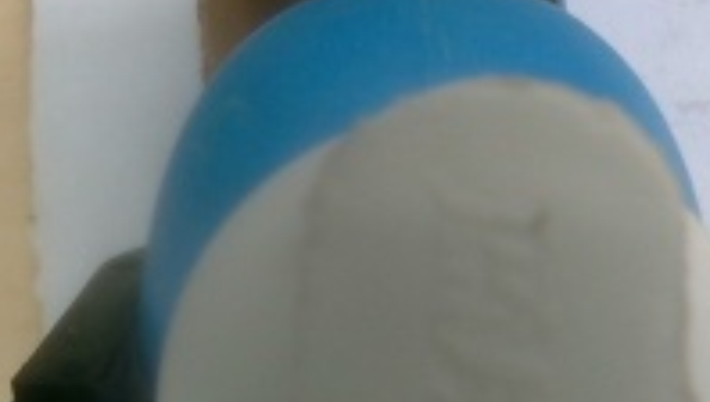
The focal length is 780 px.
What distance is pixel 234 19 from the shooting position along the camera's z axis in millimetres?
256

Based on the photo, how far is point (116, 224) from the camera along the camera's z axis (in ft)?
1.27

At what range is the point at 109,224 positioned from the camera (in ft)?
1.27

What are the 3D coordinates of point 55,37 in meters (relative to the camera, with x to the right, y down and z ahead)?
(-0.153, -0.083, 0.399)

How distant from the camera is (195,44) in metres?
0.39

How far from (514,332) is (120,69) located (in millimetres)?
367

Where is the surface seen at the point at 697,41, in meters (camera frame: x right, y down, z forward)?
(0.158, -0.073, 0.377)

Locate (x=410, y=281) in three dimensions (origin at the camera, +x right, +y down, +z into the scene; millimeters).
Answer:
(4, 6, 60)

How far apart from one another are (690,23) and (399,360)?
1.198 ft

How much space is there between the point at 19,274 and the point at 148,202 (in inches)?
3.26

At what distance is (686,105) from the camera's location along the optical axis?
374 millimetres

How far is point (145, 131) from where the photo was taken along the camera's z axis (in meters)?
0.39

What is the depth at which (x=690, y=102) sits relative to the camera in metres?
0.37

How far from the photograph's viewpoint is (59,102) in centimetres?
39.6

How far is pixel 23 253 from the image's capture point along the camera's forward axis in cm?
39.9
